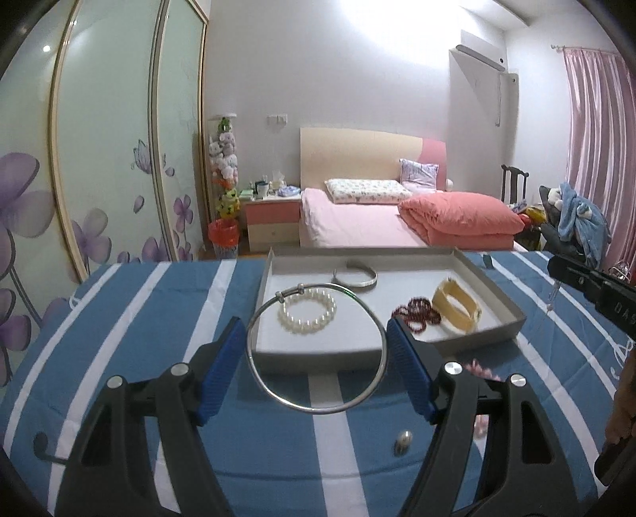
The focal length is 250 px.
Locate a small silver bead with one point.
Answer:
(402, 442)

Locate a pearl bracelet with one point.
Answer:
[308,312]

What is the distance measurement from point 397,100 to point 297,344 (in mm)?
2422

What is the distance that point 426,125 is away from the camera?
6.589 ft

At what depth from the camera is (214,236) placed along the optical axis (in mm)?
1818

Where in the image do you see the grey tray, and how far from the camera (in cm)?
(493, 286), 29.0 cm

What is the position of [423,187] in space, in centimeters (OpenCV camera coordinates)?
(98.4, -66.8, 203.8)

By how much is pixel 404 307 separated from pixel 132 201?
1.285m

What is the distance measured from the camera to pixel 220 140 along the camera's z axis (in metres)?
1.702

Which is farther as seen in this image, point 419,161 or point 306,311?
point 419,161

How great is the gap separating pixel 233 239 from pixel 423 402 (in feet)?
6.361

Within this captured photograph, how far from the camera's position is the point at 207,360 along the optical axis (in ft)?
0.260

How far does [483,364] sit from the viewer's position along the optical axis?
0.205 m

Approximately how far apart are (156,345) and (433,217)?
4.248 ft

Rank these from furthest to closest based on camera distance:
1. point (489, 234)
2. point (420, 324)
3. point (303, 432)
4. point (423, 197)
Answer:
point (423, 197)
point (489, 234)
point (420, 324)
point (303, 432)

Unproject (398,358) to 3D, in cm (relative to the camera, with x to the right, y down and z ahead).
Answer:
(3.6, 4.4, 9.9)

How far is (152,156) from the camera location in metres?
1.089

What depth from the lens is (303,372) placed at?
0.211 m

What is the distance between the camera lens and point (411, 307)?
291 millimetres

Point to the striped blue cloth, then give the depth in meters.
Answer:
(139, 318), 0.259 meters

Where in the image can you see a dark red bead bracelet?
(415, 316)

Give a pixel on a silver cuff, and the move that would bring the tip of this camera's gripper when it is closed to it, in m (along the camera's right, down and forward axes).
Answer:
(356, 278), offset (0.059, -0.006, 0.231)

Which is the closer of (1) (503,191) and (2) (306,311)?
(2) (306,311)
